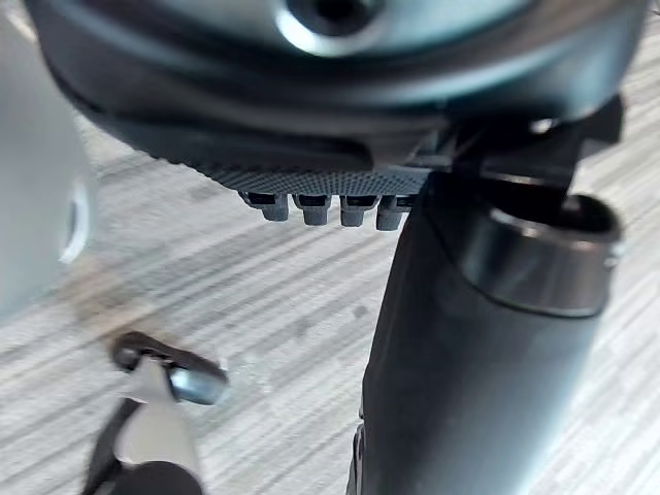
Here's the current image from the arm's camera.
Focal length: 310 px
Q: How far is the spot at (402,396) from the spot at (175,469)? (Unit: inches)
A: 15
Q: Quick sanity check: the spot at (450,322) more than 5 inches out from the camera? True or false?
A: False
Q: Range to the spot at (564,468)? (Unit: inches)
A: 41
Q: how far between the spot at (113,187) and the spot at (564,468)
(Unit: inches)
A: 59
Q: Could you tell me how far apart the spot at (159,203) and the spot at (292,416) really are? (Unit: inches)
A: 20
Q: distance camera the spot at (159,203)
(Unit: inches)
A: 21
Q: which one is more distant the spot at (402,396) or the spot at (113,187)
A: spot at (113,187)
